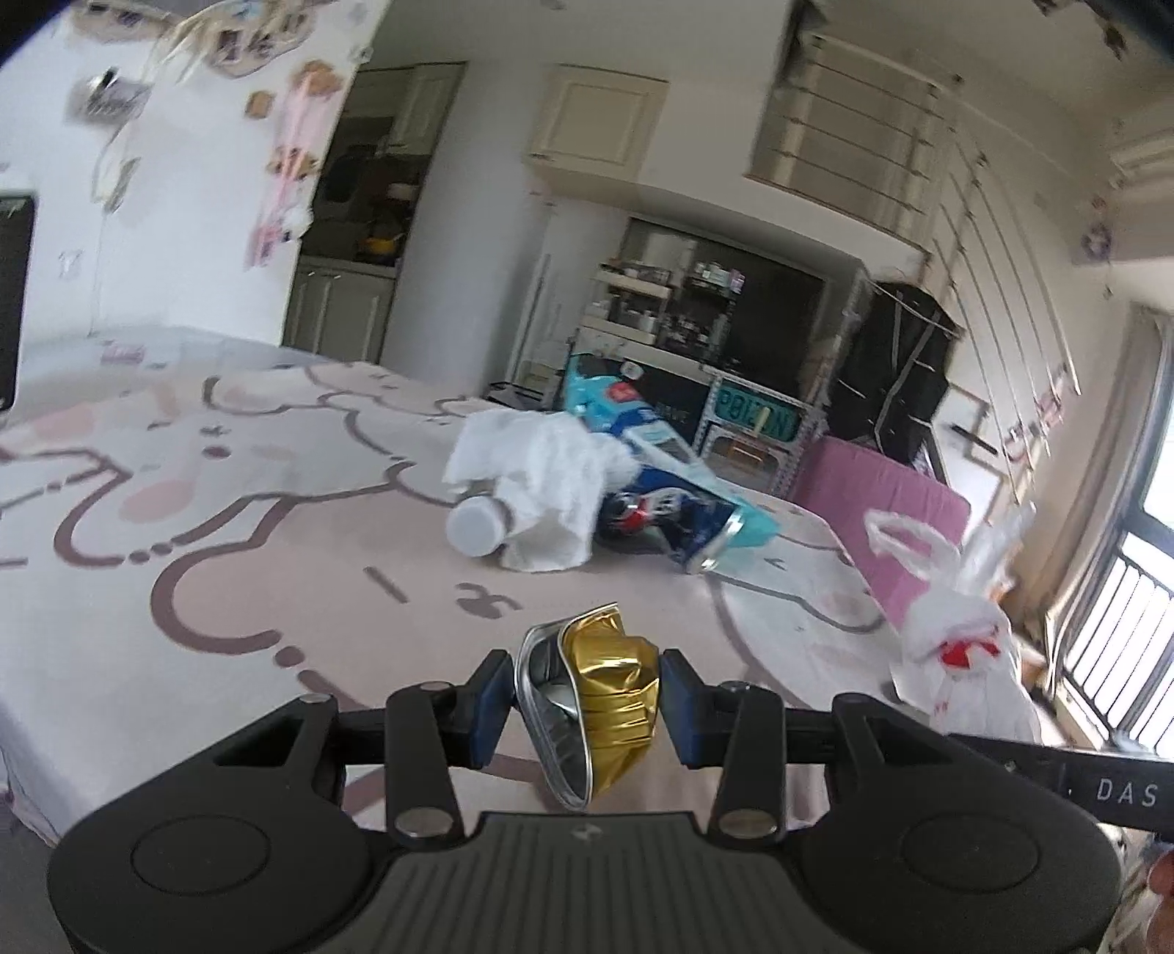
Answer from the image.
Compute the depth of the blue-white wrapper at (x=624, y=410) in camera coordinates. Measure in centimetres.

47 centimetres

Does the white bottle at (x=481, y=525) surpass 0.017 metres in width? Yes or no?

yes

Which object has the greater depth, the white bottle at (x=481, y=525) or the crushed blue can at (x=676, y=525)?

the crushed blue can

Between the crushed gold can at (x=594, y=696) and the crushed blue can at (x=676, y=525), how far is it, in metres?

0.25 metres

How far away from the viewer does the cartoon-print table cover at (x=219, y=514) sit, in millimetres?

280 millimetres

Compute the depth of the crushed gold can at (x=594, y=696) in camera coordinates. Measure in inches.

5 inches

